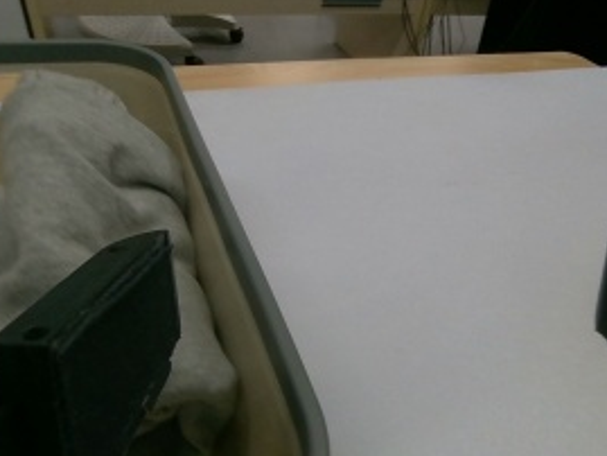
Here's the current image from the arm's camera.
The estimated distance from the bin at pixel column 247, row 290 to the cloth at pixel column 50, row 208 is 2.4 inches.
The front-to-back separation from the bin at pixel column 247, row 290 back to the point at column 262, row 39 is 76.5 inches.
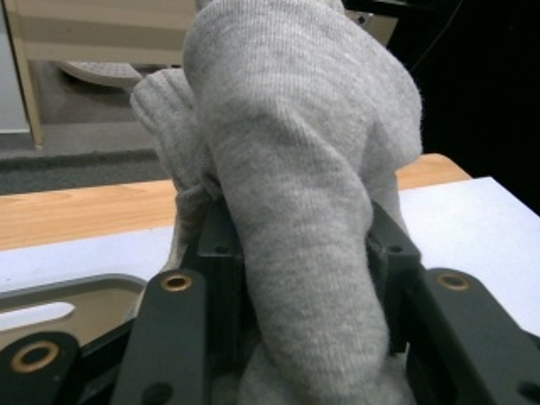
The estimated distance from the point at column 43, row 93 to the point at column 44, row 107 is 4.4 inches.
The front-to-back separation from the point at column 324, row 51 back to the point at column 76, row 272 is 9.1 inches.
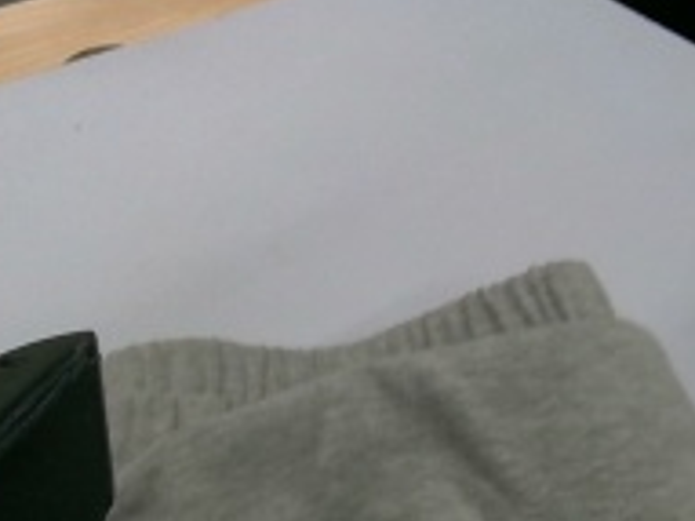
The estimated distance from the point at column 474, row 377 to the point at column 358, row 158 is 6.8 inches.
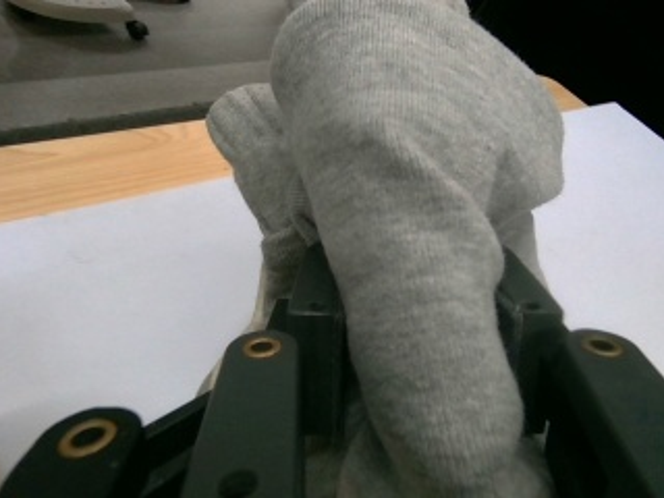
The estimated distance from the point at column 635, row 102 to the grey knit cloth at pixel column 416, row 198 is 46.0 inches.
